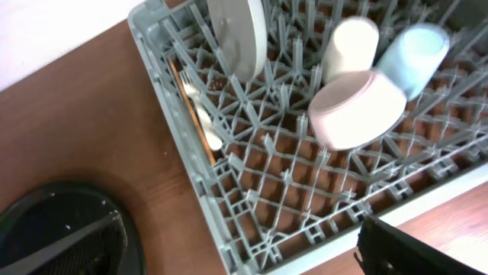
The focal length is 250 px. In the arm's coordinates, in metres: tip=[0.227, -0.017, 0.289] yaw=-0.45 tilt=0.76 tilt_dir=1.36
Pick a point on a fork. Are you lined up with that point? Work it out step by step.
Fork: pixel (214, 140)
Spot straight below the gripper: (284, 218)
Offset right in the image ~ -0.108 m
Offset up in the image ~ 0.121 m
Image right, in the arm's axes = (cos(yaw), sin(yaw)) = (cos(-0.45), sin(-0.45)) = (0.900, -0.435)
Image up, in the arm's axes = (-sin(yaw), cos(yaw)) = (0.435, 0.900)
Move = offset right * image right + offset up * image up = -0.108 * (0.900, -0.435) + 0.121 * (0.435, 0.900) = (-0.045, 0.156) m
Target = tip + move = (0.227, -0.017) + (-0.045, 0.156) = (0.182, 0.139) m
Distance to move = sqrt((-0.045)**2 + 0.156**2) = 0.162 m
Lined up (within 0.02 m)? 0.162 >= 0.02, so no
